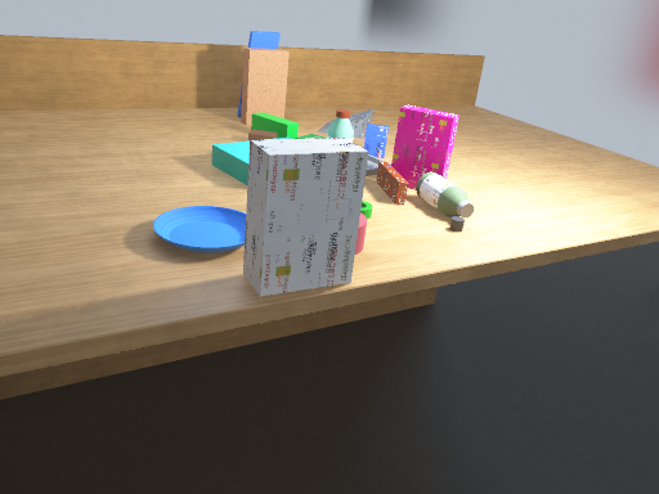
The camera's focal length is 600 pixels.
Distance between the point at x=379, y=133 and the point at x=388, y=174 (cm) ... 26.6
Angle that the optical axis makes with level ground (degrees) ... 25
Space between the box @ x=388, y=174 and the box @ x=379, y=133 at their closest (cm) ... 19.5
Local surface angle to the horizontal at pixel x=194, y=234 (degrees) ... 0
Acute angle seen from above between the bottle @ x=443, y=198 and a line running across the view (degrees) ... 67
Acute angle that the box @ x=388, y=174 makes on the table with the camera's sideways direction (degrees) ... 77
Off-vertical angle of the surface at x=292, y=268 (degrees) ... 0
